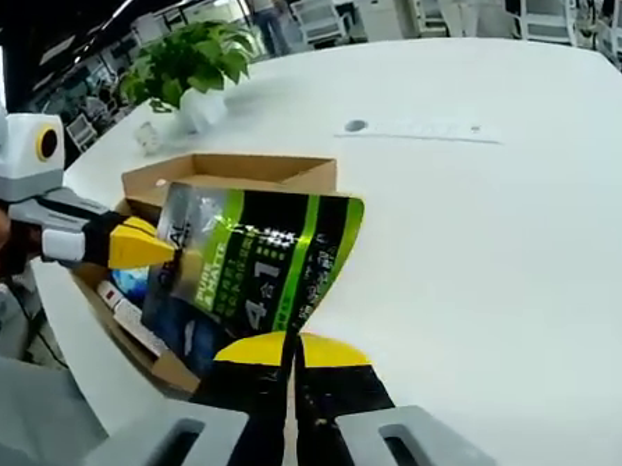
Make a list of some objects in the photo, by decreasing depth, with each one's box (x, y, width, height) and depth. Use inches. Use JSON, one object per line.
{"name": "white office chair", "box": [67, 114, 30, 38], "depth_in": 155.9}
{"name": "green potted plant", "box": [120, 21, 133, 110], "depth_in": 25.0}
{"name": "cardboard box", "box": [72, 154, 265, 240], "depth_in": 17.9}
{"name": "blue plastic package", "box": [111, 267, 38, 40], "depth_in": 13.2}

